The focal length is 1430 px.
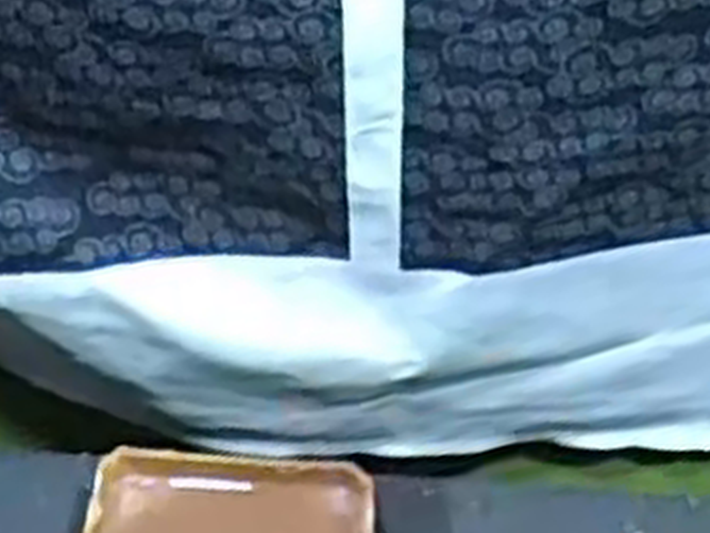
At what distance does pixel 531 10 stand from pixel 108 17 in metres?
0.203

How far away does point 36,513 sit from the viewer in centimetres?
67.6

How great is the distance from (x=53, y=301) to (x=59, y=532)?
200 mm

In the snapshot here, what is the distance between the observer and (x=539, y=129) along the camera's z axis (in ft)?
2.423

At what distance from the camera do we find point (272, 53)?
0.699 meters

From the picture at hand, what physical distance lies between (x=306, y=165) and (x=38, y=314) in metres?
0.192

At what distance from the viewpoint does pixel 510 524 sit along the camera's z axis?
0.676m

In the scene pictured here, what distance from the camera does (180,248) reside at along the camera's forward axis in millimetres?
829

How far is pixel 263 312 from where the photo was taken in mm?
860

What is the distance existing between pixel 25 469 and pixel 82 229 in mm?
173

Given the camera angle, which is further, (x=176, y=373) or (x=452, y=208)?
(x=176, y=373)

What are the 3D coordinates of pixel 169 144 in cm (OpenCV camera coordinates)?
(-10.1, -6.6, 76.7)

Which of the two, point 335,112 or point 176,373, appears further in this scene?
point 176,373

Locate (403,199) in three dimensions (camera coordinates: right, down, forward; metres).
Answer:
(0.026, -0.037, 0.784)

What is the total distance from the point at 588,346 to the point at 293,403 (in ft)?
0.629

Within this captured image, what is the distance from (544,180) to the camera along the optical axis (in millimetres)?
771

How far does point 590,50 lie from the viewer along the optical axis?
0.699 metres

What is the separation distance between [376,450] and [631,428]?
17.9 cm

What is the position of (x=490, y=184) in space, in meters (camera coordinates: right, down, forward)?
(0.072, -0.044, 0.768)

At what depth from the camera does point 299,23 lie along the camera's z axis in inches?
27.02
